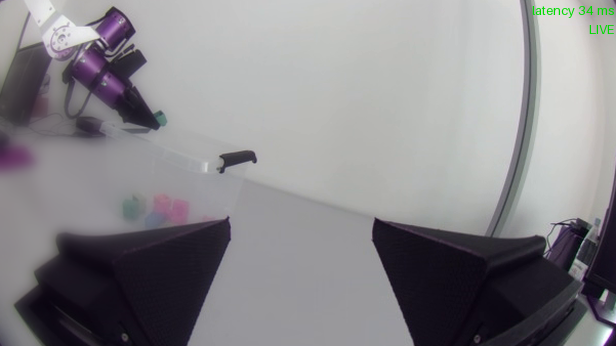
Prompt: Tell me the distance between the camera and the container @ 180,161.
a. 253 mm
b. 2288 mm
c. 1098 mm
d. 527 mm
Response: a

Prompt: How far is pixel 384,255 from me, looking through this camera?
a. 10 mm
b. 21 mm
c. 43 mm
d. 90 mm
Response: d

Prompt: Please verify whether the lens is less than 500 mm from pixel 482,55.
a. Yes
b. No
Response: b

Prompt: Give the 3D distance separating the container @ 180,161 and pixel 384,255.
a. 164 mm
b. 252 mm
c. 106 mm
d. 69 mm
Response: b

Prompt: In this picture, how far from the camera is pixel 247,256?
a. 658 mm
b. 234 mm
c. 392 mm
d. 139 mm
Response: c

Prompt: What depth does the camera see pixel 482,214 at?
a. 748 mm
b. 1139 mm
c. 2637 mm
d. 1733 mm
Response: a

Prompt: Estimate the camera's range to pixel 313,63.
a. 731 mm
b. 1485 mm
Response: a

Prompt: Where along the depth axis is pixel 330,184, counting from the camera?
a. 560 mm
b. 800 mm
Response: b

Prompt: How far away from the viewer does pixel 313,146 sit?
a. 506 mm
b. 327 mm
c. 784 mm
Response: c

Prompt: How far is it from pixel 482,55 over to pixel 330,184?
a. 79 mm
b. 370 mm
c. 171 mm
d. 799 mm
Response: d

